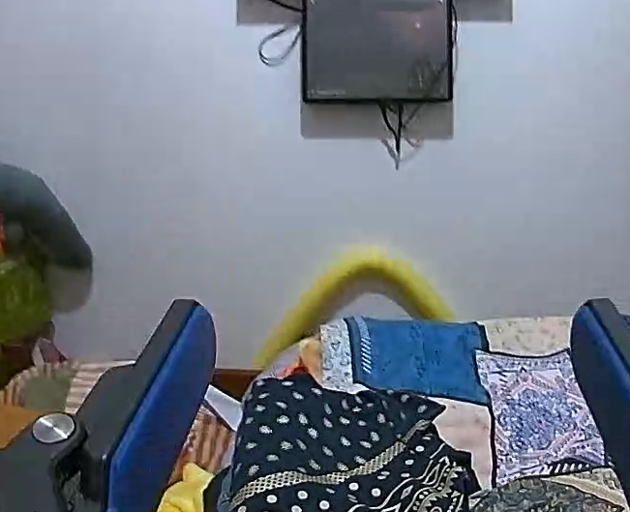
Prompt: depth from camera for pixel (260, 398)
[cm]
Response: About 59.0 centimetres.

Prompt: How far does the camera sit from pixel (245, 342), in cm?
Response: About 178.6 centimetres.

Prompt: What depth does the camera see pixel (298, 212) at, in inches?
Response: About 65.5 inches.

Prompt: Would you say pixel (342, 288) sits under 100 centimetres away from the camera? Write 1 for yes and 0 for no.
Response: 0

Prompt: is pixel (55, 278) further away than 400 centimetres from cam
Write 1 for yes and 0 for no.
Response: 0

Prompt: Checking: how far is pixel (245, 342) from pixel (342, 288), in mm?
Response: About 347 millimetres.

